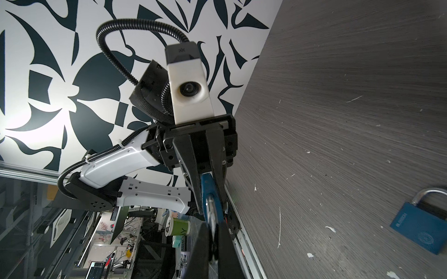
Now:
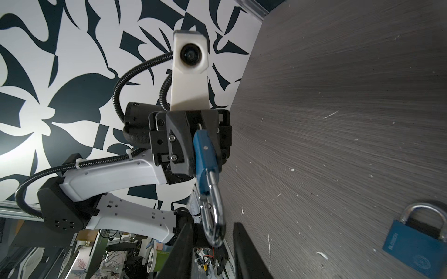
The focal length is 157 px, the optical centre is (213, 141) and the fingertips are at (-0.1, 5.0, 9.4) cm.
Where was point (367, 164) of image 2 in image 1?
[386, 150]
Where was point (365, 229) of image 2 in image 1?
[375, 209]
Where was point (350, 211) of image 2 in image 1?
[363, 192]
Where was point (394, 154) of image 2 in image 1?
[416, 141]
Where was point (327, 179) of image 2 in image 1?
[343, 162]
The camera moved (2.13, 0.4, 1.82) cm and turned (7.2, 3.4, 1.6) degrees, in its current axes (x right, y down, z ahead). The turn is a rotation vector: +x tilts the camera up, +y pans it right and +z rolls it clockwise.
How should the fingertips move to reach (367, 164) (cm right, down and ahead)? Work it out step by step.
In image 1: (386, 150)
Lens distortion: small
Without the rotation = (386, 150) rotated by (-7.2, -3.4, -1.6) degrees = (369, 164)
Shift in x = 369 − 367 = 2 px, too small to triangulate
Depth ≈ 21.6 cm
Right of the camera ≈ 21.3 cm
Down from the camera ≈ 3.0 cm
From the fingertips = (right, down, depth) − fingertips = (21.3, 3.0, 21.6) − (-0.1, 5.0, 9.4) = (21.4, -2.0, 12.2) cm
Would the fingertips close on that exact spot? no
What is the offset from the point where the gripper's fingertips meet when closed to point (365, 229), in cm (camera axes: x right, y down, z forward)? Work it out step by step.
In image 1: (375, 209)
Lens distortion: small
Without the rotation = (375, 209) rotated by (-7.2, -3.4, -1.6) degrees = (368, 224)
Shift in y = 224 − 229 = -5 px, too small to triangulate
Depth ≈ 19.9 cm
Right of the camera ≈ 19.4 cm
Down from the camera ≈ 10.5 cm
From the fingertips = (right, down, depth) − fingertips = (19.4, 10.5, 19.9) − (-0.1, 5.0, 9.4) = (19.5, 5.5, 10.5) cm
Would the fingertips close on that exact spot? no
